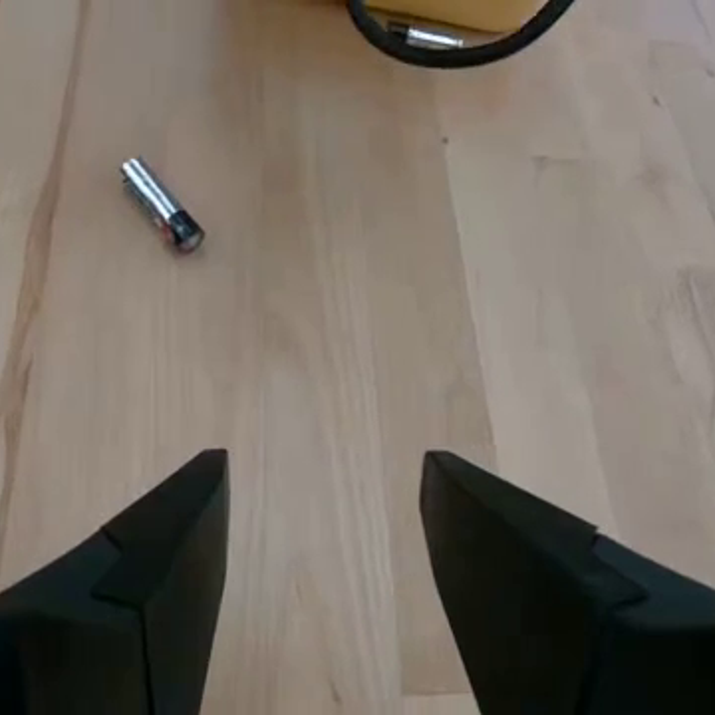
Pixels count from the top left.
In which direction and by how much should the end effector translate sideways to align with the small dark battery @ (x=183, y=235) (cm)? Approximately 5 cm to the left.
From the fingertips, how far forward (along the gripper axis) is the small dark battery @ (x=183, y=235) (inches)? Roughly 7 in ahead of the tips.
